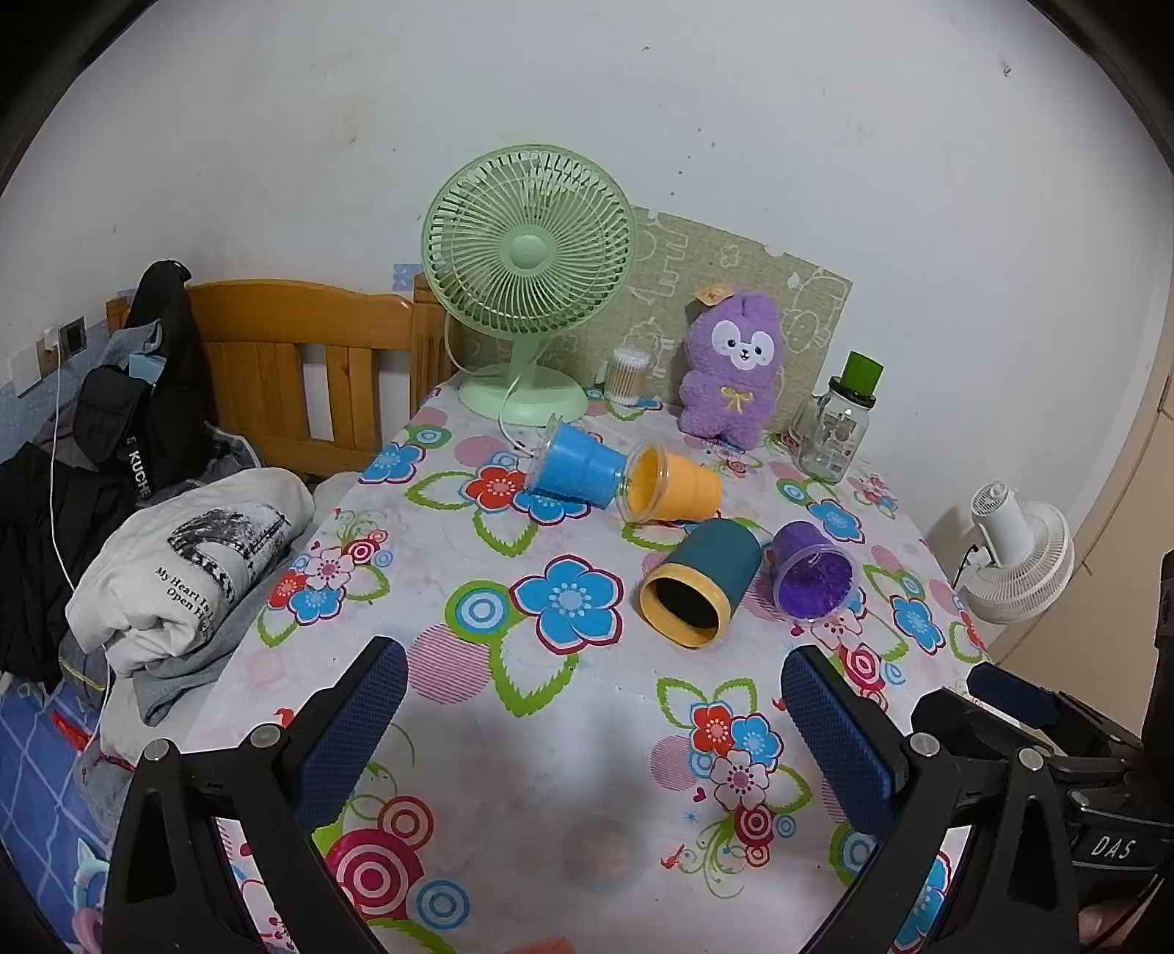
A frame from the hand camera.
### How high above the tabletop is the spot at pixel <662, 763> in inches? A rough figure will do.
0 in

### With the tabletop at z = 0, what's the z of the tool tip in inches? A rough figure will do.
6 in

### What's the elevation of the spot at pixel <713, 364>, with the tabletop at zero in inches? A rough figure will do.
4 in

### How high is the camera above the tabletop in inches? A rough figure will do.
10 in

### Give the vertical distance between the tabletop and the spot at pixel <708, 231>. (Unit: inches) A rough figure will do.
11 in

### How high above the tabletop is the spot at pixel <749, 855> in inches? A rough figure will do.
0 in

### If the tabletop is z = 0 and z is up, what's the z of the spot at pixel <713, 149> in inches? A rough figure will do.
16 in

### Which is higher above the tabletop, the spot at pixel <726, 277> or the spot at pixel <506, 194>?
The spot at pixel <506, 194>

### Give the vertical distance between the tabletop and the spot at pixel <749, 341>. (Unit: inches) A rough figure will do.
6 in

